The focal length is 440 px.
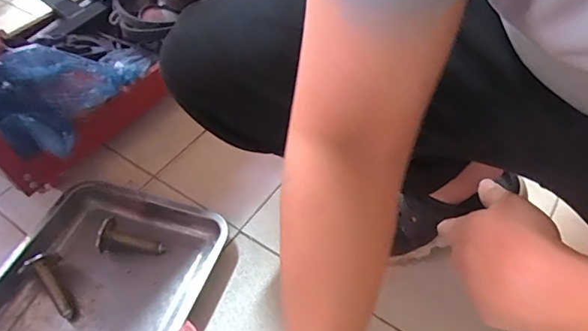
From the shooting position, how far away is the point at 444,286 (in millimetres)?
694

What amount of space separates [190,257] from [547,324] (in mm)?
535

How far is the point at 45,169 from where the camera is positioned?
0.66m

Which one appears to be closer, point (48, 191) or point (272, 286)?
point (272, 286)

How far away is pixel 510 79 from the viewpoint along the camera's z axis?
338 millimetres

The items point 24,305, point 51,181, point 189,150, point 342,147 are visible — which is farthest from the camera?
point 189,150

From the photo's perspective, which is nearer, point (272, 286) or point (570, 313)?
point (570, 313)

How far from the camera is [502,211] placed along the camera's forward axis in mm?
276

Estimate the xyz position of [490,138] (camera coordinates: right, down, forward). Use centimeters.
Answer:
(17.4, -2.4, 38.7)

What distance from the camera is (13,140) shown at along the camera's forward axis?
61.7cm

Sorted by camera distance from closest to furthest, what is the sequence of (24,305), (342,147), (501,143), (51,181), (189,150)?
1. (342,147)
2. (501,143)
3. (24,305)
4. (51,181)
5. (189,150)

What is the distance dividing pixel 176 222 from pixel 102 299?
147mm

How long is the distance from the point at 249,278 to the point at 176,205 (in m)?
0.16

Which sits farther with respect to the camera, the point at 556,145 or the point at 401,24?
the point at 556,145

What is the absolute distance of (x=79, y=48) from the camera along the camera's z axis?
78.0 cm

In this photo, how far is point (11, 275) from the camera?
61.6 centimetres

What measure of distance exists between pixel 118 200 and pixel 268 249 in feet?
0.84

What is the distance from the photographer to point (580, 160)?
1.095ft

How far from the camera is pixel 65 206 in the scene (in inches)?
27.72

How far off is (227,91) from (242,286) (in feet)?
1.14

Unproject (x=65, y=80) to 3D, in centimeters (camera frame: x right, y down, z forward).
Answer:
(-35.1, -13.1, 68.4)

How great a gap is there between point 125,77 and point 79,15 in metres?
0.20

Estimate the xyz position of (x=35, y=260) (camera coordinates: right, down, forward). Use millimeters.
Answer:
(-353, 130, 613)
